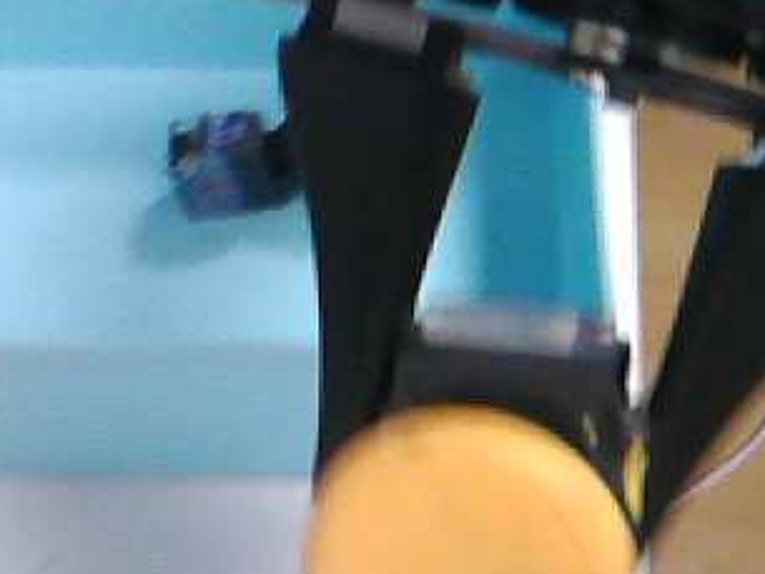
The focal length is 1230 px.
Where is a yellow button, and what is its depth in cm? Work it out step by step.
Location: (470, 552)
Edges: (307, 556), (635, 556)
Size in the image = 635 - 307 = 328 px
Physical size ≈ 4.3 cm
Depth = focal length × physical size / size in the image = 1230 × 4.3 / 328 = 16.1 cm
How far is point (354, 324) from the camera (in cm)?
18.1
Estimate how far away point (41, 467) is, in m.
0.442
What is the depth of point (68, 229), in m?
0.503
